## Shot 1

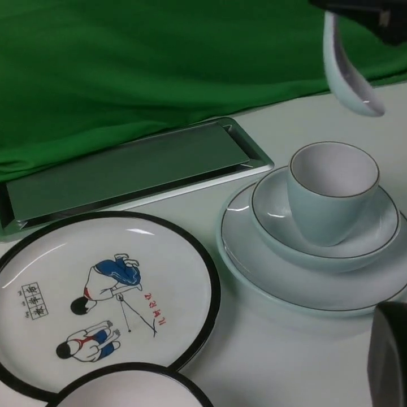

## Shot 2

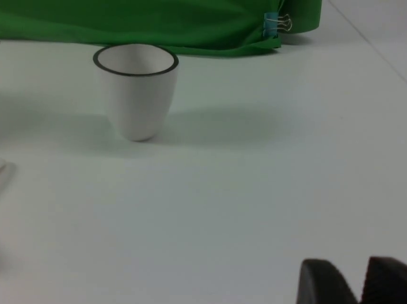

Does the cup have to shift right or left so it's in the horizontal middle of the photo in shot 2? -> right
